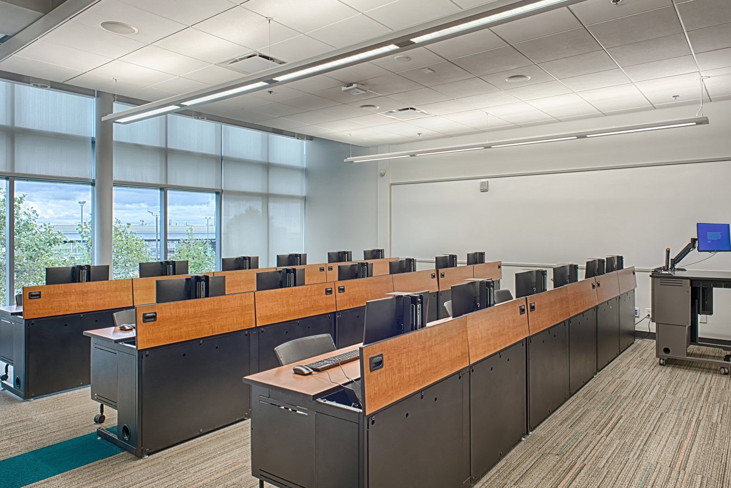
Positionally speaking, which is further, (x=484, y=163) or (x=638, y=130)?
(x=484, y=163)

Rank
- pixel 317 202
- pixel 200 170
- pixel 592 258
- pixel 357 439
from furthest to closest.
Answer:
pixel 317 202 > pixel 200 170 > pixel 592 258 > pixel 357 439

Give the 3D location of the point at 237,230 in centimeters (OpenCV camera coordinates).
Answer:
(-244, -27, 950)

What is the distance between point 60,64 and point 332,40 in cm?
316

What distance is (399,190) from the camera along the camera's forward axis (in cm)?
999

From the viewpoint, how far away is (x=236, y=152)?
9.53 m

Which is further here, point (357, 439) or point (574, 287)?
point (574, 287)

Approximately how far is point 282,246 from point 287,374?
791cm

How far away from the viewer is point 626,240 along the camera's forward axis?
7129mm

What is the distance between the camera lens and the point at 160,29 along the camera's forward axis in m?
4.37

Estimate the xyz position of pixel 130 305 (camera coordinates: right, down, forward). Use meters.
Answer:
(-2.40, 0.62, 5.16)

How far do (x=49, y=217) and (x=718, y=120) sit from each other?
937 centimetres

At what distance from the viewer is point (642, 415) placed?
3914mm

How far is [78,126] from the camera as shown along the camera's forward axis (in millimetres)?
7433

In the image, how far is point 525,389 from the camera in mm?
3458

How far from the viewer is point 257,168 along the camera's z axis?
9.91m

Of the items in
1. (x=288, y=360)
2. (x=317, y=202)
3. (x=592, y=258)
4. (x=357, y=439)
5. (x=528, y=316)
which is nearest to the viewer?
(x=357, y=439)

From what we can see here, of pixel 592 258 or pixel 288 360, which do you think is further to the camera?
pixel 592 258

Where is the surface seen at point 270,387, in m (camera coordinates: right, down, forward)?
(-0.48, 0.72, 2.50)

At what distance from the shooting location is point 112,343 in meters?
3.66

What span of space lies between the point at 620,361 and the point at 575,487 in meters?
3.17

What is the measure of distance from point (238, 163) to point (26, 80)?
3.56 metres

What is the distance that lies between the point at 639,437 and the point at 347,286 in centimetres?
284
